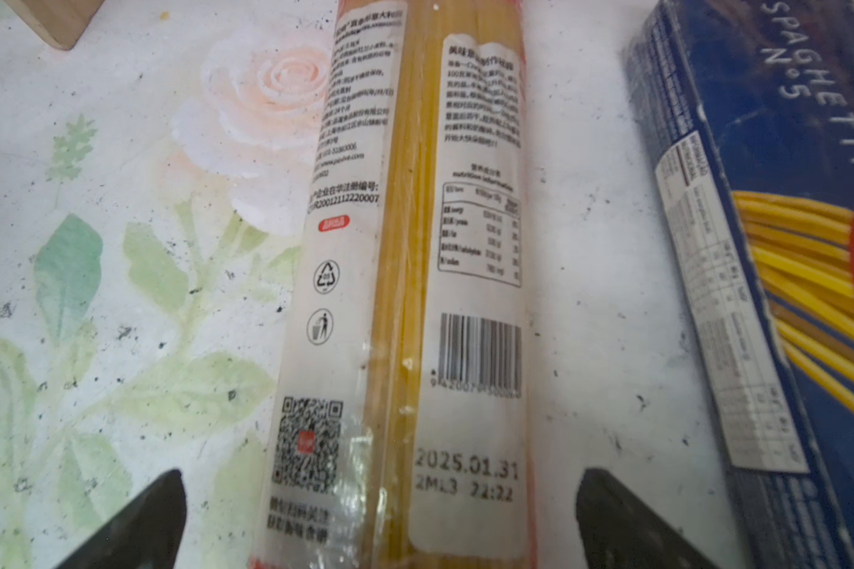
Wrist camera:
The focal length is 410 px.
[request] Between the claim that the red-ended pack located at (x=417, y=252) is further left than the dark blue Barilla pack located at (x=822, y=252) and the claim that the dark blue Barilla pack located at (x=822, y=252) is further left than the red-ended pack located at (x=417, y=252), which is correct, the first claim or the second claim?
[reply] The first claim
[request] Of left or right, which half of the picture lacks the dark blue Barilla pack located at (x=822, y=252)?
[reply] Left
